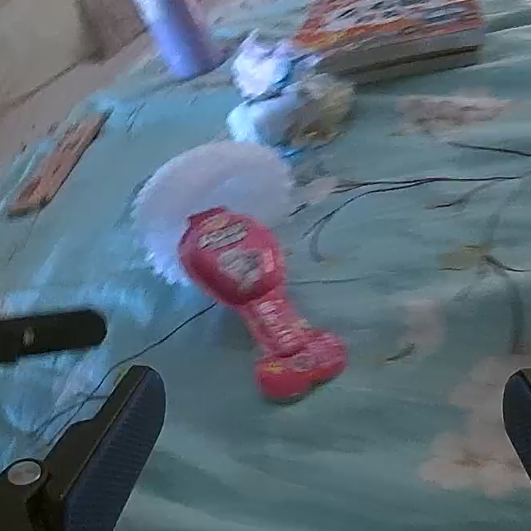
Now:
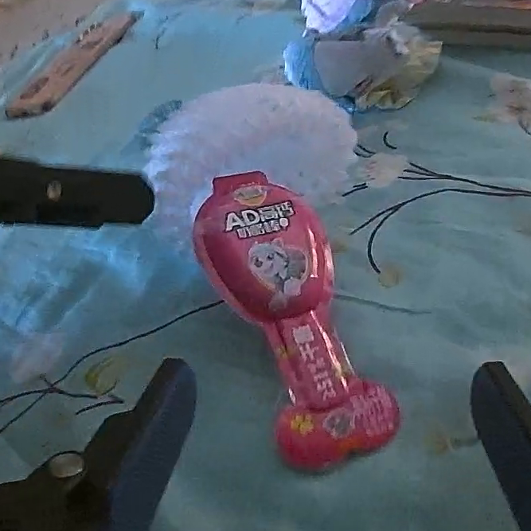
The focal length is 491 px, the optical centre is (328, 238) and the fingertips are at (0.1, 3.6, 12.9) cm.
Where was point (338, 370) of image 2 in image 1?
[296, 326]
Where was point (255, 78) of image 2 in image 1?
[213, 145]
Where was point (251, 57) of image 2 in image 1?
[209, 128]
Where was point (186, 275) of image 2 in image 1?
[183, 292]
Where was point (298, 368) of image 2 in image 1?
[266, 330]
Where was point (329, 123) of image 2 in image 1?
[265, 162]
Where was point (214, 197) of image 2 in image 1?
[190, 229]
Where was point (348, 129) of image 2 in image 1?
[282, 164]
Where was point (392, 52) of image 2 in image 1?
[307, 100]
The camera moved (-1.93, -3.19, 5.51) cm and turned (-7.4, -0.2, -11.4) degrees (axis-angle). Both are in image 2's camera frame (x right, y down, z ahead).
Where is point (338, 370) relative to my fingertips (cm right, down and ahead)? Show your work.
Match in image 1: (296, 326)
Lens distortion: small
With the camera's turn undone = (296, 326) rotated by (7.4, 0.2, 11.4) degrees = (288, 254)
Shift in y = 254 - 370 = -116 px
Pixels from centre = 254 - 238 = 16 px
Depth = (focal length * move down - pixels from centre * move ahead) / shift = (491 * (-3.19) - 16 * 5.51) / (-116) = (-1566.29 - 88.16) / (-116) = -1654.45 / (-116) = 14.3 cm
Right of the camera = (x - centre x) * depth / focal length = (338 - 328) * 14.3 / 491 = 0.3 cm
Down from the camera = (y - centre y) * depth / focal length = (370 - 238) * 14.3 / 491 = 3.8 cm
Offset = (right, down, depth) - fingertips = (0.3, 3.8, 14.3) - (0.1, 3.6, 12.9) = (0.2, 0.2, 1.4) cm
Is that point where the fingertips would close? maybe
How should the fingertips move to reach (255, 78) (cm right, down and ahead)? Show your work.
Match in image 1: (213, 145)
Lens distortion: too large to triangulate
Depth by eye ~ 29.8 cm
Right of the camera ~ -4.7 cm
Down from the camera ~ -10.2 cm
Offset = (right, down, depth) - fingertips = (-4.7, -10.2, 29.8) - (0.1, 3.6, 12.9) = (-4.8, -13.8, 16.9) cm
Is that point where the fingertips would close? no
